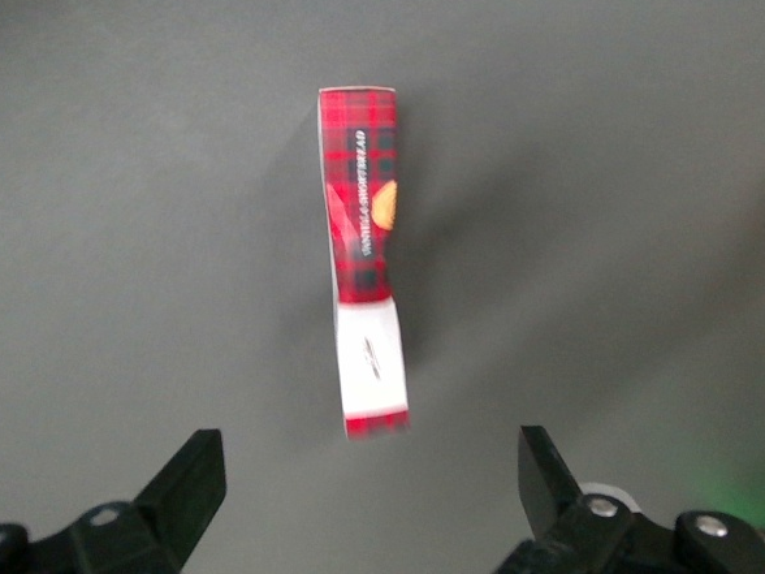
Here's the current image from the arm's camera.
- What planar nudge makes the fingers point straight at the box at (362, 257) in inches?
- 0.4 in left and 1.4 in up
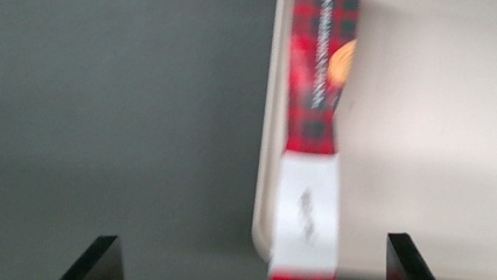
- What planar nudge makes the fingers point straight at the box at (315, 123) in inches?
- 1.2 in right and 0.6 in up
